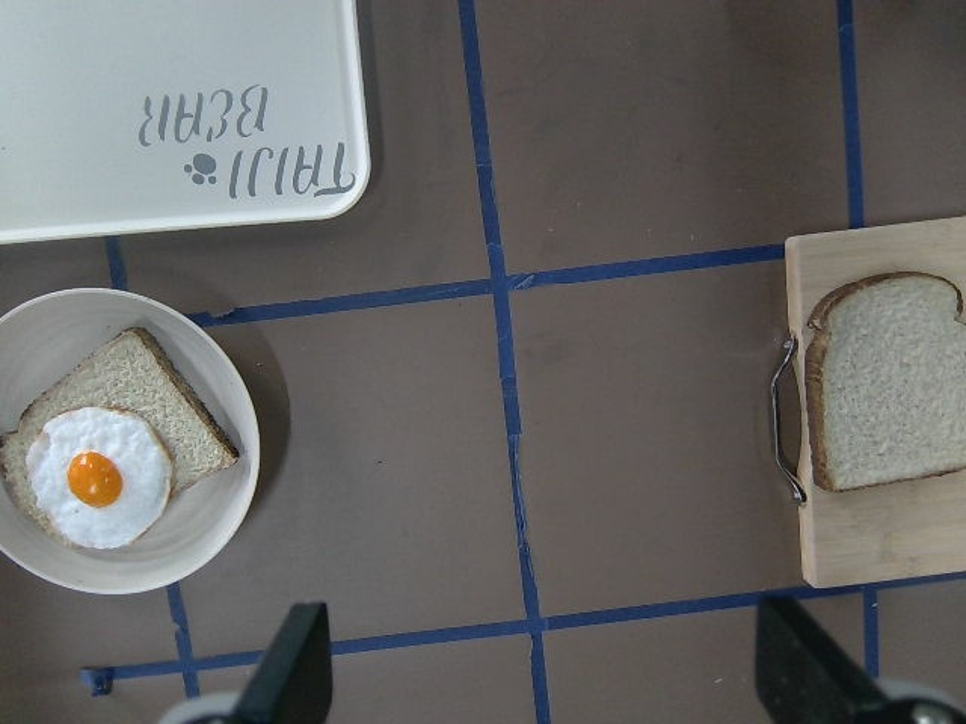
Question: Measured only along the gripper's pointing direction, how far away from the fingertips is the bread at pixel (886, 350)? Report lengths in millimetres. A rough figure will do. Format: JSON
Answer: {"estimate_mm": 289}

Question: Need to align with the bread at pixel (886, 350): what's my horizontal and vertical correction? Report lengths in millimetres. A rough figure will do. Format: JSON Count right and down as positive.
Answer: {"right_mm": 240, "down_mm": -33}

